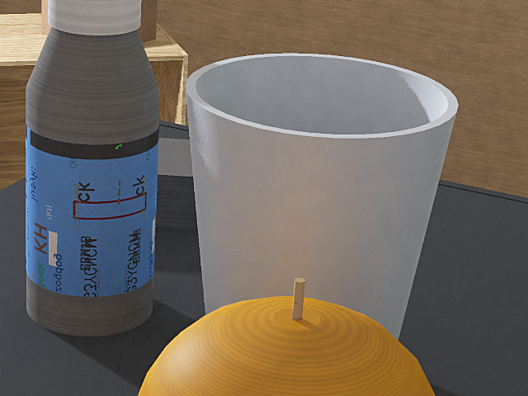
1. Of the bottle at (91, 171) and the cup at (315, 181), which lies nearer to the camera?
The cup is nearer.
2. The point at (35, 200) is less than 80 cm from camera, true? Yes or no?
Yes
3. The point at (520, 190) or the point at (293, 225), which one's closer?
The point at (293, 225) sits closer.
4. The point at (141, 230) — depth?
It's about 46.5 cm away.
5. Which is closest to the camera between the point at (341, 243) and the point at (471, 304)?
The point at (341, 243) is closest.
